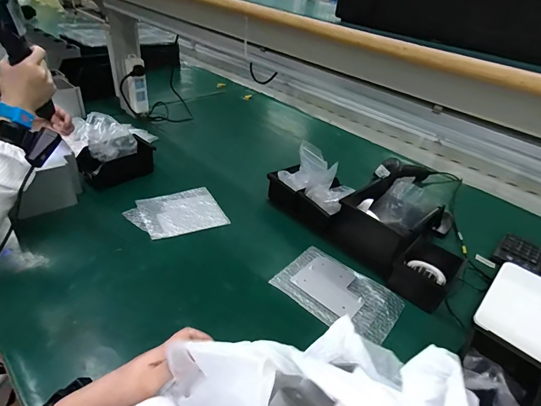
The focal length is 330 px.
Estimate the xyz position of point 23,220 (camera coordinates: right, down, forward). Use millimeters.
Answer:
(-530, 39, 690)

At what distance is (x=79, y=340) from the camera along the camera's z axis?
0.506 meters

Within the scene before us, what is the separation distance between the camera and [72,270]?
0.618 metres

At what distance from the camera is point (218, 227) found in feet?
2.515

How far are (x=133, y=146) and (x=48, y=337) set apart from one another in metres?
0.537

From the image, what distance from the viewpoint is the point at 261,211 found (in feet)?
2.753

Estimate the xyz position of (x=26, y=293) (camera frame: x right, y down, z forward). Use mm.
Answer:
(-431, 161, 563)

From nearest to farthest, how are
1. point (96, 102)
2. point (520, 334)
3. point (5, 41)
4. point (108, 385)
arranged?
point (108, 385)
point (5, 41)
point (520, 334)
point (96, 102)

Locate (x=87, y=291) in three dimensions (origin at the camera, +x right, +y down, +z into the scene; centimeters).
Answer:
(-33.4, 16.1, 58.7)

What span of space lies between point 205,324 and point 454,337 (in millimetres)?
437

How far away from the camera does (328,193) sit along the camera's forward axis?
0.790 metres

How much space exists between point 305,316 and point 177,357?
1.000ft

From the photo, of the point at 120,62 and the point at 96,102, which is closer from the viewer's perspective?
the point at 120,62

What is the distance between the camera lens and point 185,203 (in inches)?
32.09

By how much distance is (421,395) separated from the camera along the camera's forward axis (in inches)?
10.72

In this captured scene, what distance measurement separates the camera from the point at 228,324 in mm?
554

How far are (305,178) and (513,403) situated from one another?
21.68 inches

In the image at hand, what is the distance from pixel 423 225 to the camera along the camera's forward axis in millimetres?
721

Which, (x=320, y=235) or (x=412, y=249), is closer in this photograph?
(x=412, y=249)

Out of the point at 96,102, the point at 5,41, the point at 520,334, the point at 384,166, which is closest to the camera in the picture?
the point at 5,41

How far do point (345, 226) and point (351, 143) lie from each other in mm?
764

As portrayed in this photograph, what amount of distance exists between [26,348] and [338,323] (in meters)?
0.453
